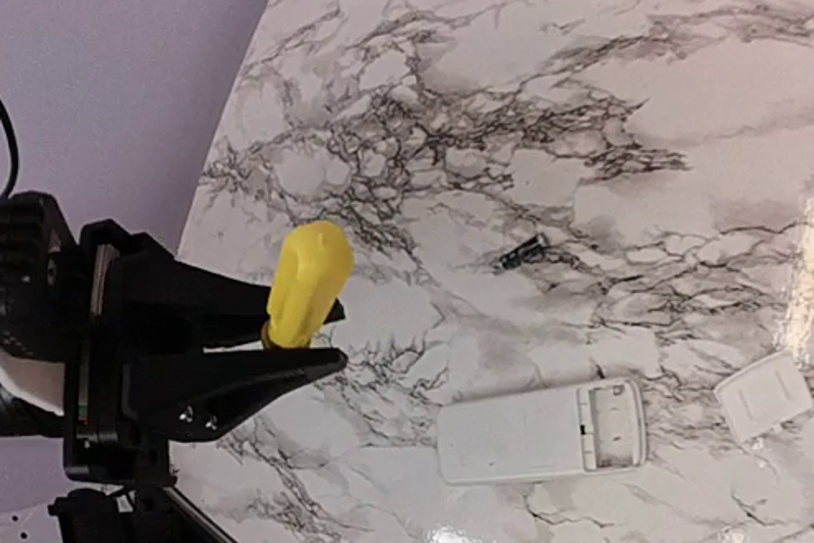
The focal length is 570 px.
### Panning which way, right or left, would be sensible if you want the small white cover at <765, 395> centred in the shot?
right

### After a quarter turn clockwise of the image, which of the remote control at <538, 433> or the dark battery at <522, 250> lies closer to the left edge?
the remote control

